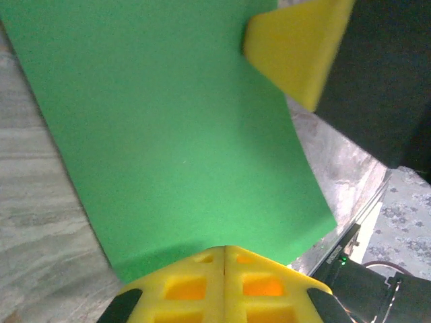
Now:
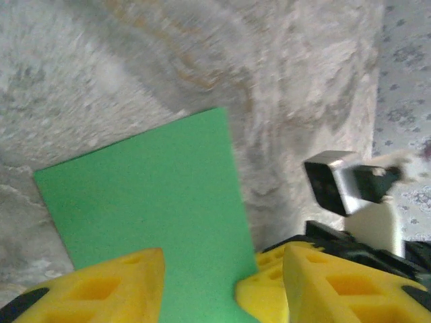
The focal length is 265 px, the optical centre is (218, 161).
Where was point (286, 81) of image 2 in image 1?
out of view
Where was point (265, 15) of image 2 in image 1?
out of view
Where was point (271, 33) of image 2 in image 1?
out of view
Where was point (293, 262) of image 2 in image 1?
on the gripper
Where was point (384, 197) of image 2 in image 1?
moved
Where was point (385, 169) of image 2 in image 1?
moved
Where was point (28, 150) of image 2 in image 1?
out of view
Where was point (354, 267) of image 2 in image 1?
on the gripper
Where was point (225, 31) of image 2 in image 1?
out of view
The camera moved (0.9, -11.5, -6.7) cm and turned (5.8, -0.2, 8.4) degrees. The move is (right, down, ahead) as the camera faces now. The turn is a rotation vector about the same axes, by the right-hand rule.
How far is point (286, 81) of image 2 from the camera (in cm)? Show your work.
Match in image 1: out of view, so can't triangulate
Depth ≈ 21.3 cm
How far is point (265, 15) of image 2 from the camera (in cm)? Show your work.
Match in image 1: out of view, so can't triangulate
Depth ≈ 17.9 cm
